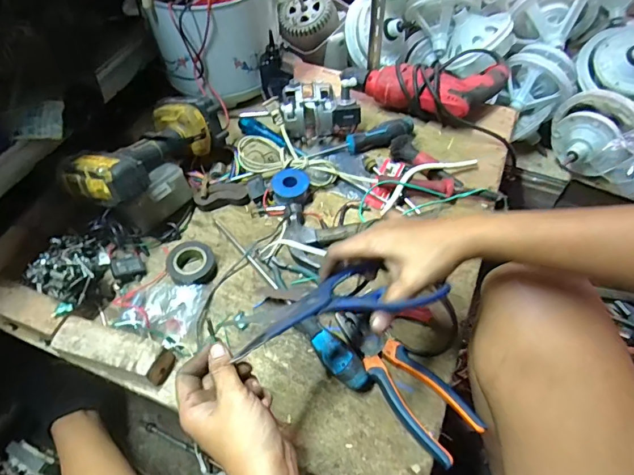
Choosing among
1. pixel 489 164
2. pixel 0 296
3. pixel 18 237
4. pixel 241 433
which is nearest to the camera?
pixel 241 433

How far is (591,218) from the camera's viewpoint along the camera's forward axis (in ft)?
1.050

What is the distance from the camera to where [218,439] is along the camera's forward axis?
1.042ft

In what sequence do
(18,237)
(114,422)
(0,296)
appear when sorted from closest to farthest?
(0,296), (18,237), (114,422)

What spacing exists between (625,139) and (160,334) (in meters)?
0.785

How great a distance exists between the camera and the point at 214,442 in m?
0.319

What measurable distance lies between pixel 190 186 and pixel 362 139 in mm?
270

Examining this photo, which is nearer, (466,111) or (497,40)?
(466,111)

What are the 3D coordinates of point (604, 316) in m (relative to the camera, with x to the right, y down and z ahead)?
(0.262, 0.072, 0.396)

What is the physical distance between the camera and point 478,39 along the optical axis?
82.0 centimetres

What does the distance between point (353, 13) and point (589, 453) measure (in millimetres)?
793

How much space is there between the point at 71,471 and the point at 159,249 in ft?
1.041

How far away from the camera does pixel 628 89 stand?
2.521 feet

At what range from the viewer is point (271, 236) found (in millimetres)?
593

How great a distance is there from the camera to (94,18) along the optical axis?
67.5 centimetres

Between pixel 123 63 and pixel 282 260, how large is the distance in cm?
42.9

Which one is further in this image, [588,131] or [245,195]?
[588,131]

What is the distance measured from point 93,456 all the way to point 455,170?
65.2 centimetres

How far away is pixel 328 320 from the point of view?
52.5 cm

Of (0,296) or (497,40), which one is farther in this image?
(497,40)

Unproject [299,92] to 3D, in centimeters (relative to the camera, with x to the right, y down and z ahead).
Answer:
(-2.6, -21.8, 65.3)

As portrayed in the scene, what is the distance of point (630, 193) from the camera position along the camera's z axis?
0.768 metres

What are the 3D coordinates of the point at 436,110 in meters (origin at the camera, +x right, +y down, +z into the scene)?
(0.190, -0.202, 0.689)
